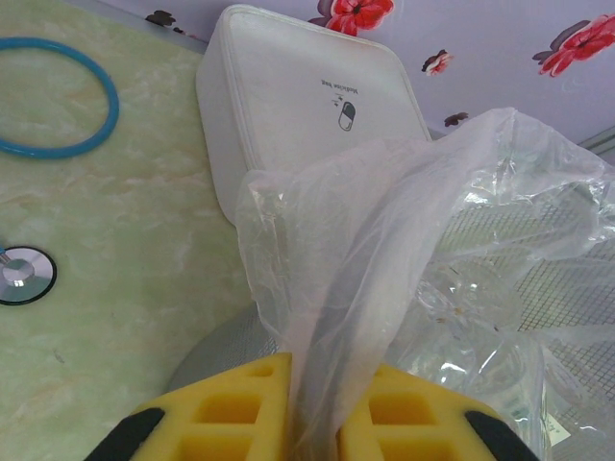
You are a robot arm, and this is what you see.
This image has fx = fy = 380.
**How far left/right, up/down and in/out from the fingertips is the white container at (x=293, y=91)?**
Estimate: 0.021 m left, 0.010 m up and 0.325 m forward.

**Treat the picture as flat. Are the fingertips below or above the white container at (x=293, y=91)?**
The fingertips appear below the white container at (x=293, y=91) in the picture.

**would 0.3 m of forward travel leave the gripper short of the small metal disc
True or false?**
False.

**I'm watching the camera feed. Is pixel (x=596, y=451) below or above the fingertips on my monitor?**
Pixel (x=596, y=451) appears below the fingertips in the image.

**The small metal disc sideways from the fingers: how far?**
For the small metal disc: 0.213 m left.

